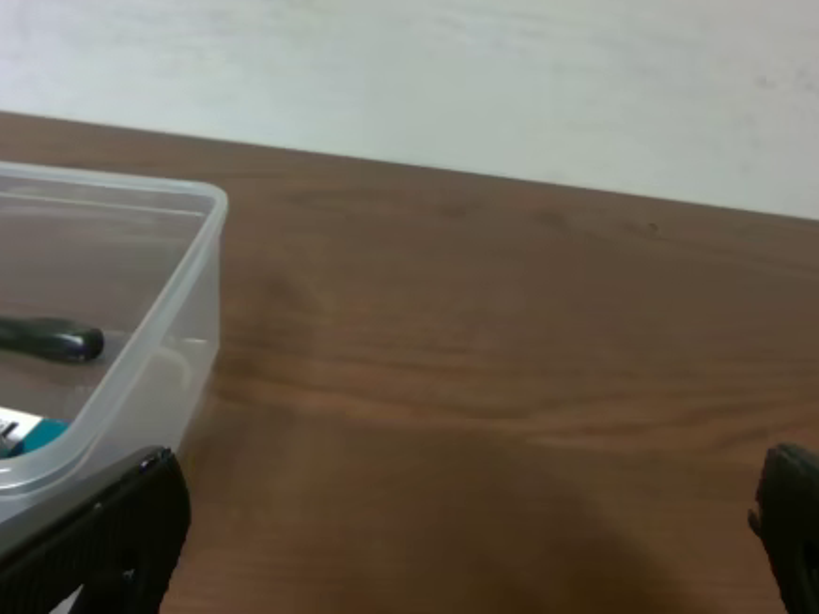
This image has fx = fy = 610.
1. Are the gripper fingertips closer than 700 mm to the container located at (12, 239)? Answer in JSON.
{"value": true}
